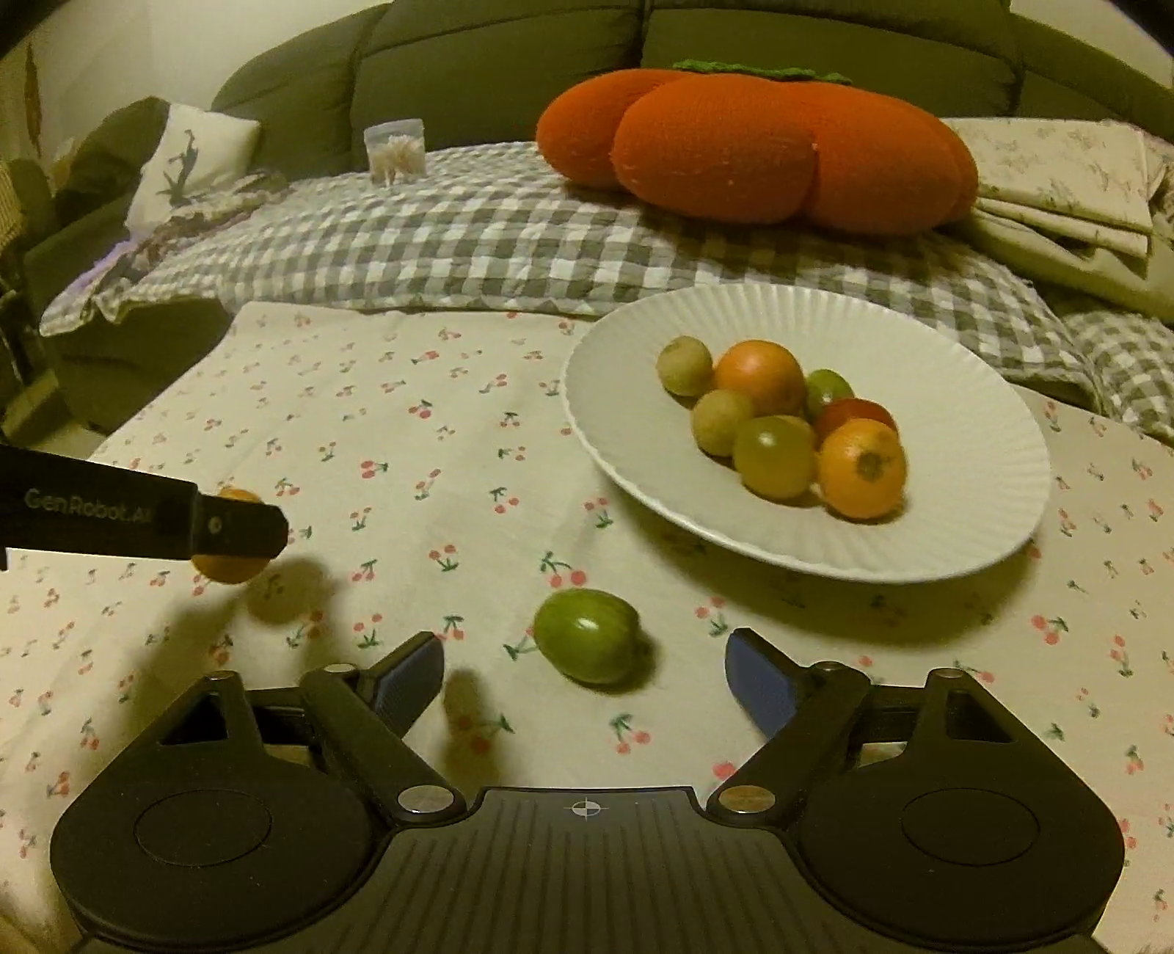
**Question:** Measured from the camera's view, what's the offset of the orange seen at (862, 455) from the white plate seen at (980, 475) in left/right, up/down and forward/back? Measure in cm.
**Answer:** left 6.8 cm, up 0.4 cm and back 1.5 cm

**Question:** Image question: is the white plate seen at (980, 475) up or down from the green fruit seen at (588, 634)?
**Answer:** up

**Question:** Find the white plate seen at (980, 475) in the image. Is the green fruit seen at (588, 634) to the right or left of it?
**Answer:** left

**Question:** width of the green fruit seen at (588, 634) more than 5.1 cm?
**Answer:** no

